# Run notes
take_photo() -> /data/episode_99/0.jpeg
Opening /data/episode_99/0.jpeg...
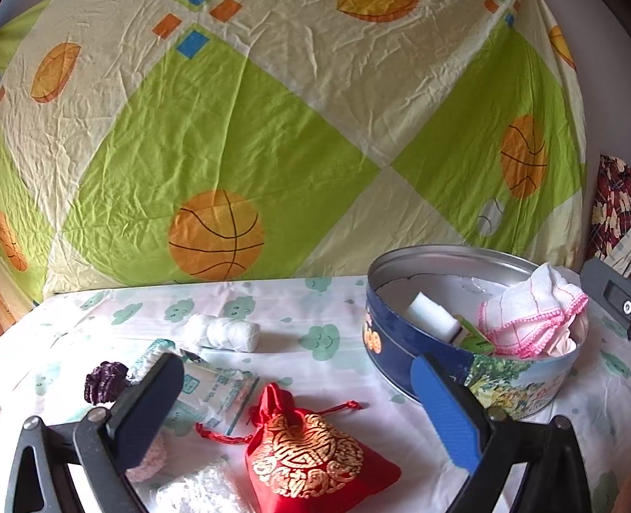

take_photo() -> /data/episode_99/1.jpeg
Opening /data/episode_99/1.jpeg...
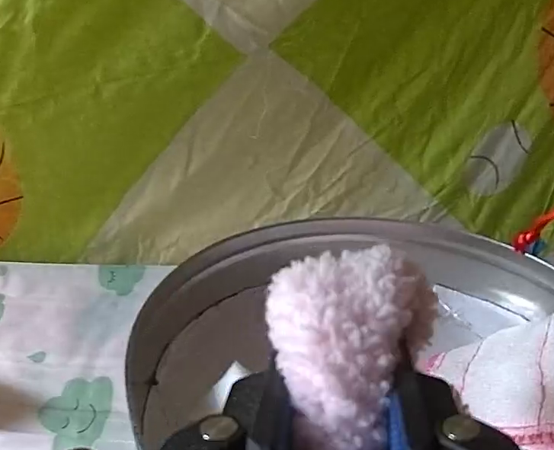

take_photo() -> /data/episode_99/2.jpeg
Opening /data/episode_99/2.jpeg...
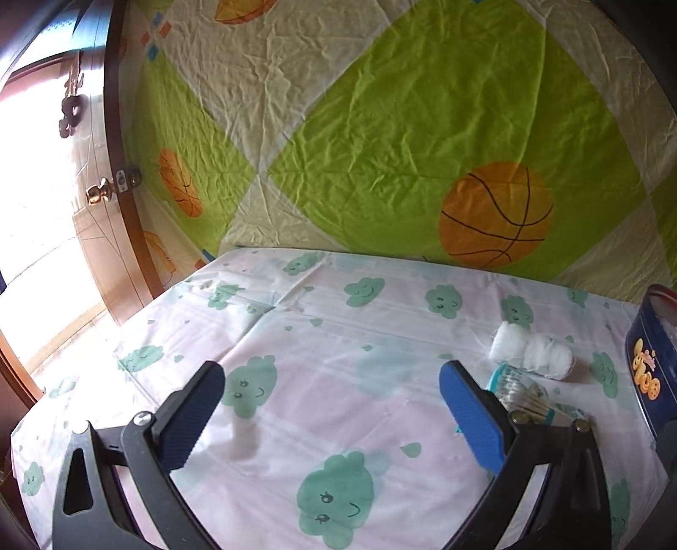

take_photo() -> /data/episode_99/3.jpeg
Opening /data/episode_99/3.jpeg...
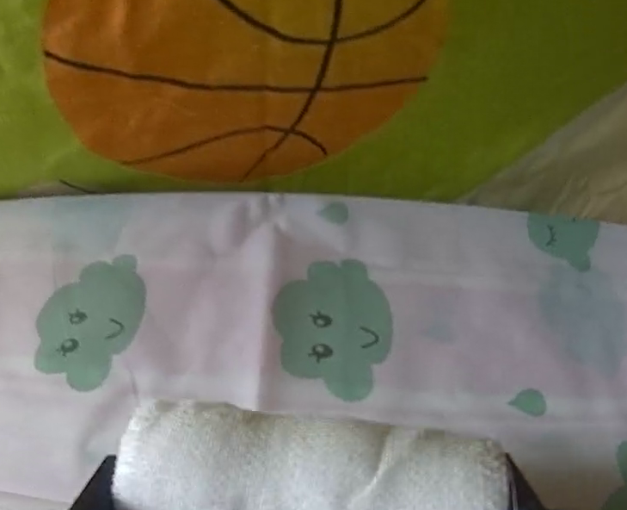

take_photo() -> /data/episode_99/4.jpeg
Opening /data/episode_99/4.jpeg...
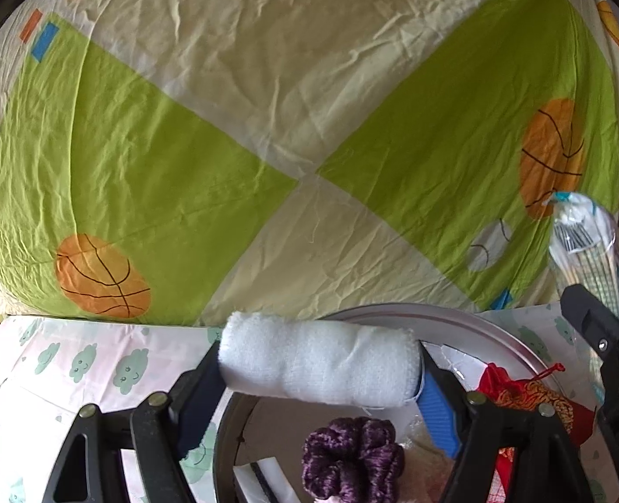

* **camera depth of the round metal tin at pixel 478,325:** 8.4 inches
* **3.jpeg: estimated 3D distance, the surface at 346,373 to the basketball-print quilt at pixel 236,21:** 5.0 inches
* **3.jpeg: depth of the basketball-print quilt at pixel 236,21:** 6.7 inches
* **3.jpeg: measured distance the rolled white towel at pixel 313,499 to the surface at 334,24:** 6.1 inches
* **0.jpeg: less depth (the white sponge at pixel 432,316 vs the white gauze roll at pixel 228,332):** the white sponge
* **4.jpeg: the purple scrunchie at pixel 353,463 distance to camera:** 3.9 inches
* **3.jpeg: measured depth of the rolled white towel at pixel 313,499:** 3.4 inches
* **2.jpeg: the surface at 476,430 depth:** 2.8 inches
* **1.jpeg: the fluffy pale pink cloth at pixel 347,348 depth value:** 3.8 inches
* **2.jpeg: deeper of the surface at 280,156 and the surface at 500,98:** the surface at 280,156
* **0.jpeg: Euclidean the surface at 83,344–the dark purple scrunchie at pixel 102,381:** 6.1 inches
